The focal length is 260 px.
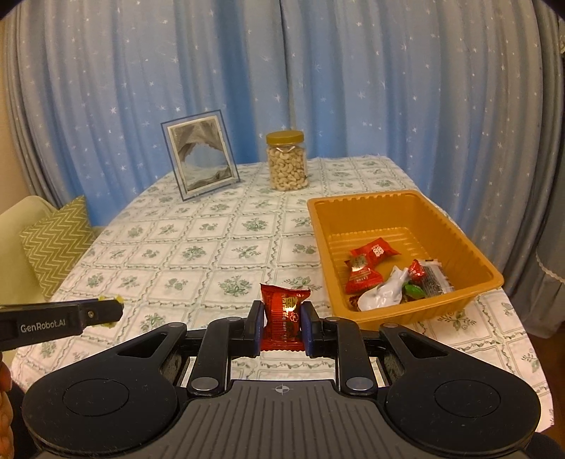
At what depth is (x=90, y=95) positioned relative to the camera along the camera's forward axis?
2.627ft

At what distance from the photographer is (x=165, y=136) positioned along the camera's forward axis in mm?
592

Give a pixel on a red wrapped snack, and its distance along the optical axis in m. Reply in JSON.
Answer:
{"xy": [284, 314], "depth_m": 0.133}

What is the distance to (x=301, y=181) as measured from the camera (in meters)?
0.64

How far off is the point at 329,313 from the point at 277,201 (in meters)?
0.34

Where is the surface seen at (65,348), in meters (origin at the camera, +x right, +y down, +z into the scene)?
(-0.338, 0.163, 0.286)

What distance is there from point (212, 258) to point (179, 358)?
0.38 meters

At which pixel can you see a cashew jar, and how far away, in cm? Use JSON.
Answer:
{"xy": [286, 161], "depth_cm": 61.3}

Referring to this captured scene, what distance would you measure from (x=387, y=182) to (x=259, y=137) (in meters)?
0.47

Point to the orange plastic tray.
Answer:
(463, 300)

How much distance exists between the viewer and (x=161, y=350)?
0.07 metres

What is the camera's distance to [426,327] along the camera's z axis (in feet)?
0.90

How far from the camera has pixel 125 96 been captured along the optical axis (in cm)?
80.7

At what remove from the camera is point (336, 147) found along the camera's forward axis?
35.75 inches

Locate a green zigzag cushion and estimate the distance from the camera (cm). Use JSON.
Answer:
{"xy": [57, 240], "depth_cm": 80.7}

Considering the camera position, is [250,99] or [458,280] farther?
[250,99]

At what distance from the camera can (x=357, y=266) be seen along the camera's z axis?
340 mm

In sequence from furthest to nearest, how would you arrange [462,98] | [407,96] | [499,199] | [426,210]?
[499,199] → [407,96] → [462,98] → [426,210]

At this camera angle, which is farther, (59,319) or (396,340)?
(59,319)

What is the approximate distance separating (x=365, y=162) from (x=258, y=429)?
0.85 metres

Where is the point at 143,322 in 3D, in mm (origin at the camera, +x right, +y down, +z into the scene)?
(-201, 112, 335)
